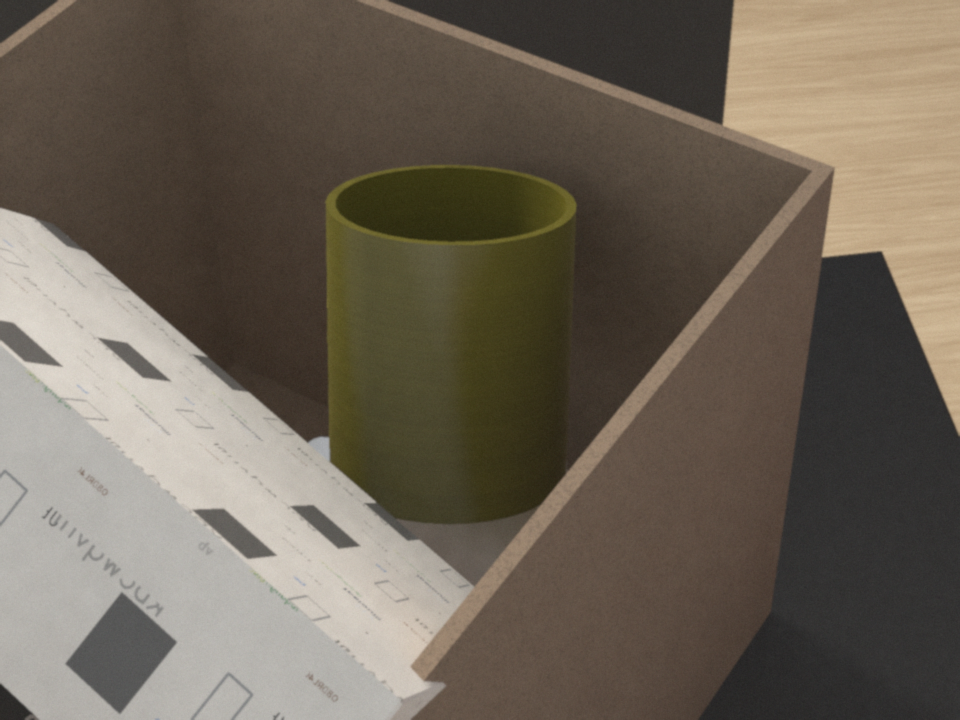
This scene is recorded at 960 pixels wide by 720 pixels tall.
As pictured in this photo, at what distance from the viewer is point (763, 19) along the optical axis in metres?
2.532

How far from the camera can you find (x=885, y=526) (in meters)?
0.780

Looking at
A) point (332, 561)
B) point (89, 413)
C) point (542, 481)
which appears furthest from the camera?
point (542, 481)

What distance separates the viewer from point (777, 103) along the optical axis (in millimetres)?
2409

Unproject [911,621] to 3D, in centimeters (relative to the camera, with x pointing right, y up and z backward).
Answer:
(16.4, -9.9, -74.7)

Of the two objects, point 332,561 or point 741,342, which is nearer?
point 332,561

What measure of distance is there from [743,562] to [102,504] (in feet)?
0.964

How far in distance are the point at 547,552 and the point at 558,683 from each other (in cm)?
6.6

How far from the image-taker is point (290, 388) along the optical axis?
0.834m

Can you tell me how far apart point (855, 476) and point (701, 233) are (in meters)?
0.201

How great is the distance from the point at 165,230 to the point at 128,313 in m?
0.168

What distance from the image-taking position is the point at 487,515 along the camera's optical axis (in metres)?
0.617

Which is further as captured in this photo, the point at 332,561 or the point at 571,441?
the point at 571,441

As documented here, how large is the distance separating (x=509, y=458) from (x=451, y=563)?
7.1 centimetres

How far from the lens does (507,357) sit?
59.8 cm

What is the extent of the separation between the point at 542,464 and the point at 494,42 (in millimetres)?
139

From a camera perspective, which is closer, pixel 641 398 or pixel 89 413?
pixel 89 413

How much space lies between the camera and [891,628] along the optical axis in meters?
0.745

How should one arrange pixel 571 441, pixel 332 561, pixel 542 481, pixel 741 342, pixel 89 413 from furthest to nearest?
pixel 571 441
pixel 542 481
pixel 741 342
pixel 332 561
pixel 89 413

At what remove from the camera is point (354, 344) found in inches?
23.85

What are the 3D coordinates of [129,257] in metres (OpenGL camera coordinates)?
(-0.133, 0.039, -0.748)

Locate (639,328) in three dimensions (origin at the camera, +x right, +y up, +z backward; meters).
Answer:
(0.056, 0.011, -0.684)

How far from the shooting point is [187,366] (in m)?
0.591
